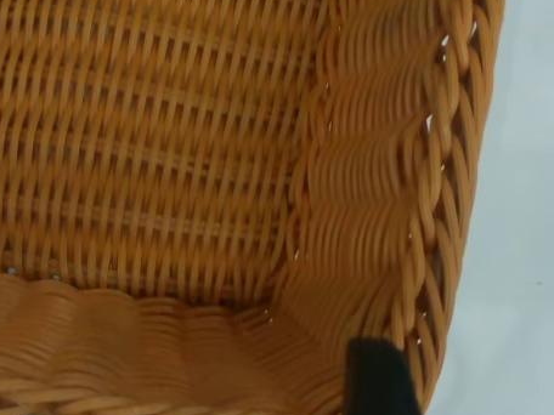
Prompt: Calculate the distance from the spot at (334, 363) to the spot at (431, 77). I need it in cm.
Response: 8.6

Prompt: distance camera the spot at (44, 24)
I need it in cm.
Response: 27.6

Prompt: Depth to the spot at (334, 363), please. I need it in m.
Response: 0.212

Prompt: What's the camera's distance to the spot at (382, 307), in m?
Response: 0.202

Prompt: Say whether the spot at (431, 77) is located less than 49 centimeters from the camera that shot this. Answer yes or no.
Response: Yes

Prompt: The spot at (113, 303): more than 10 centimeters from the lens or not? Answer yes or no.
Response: Yes

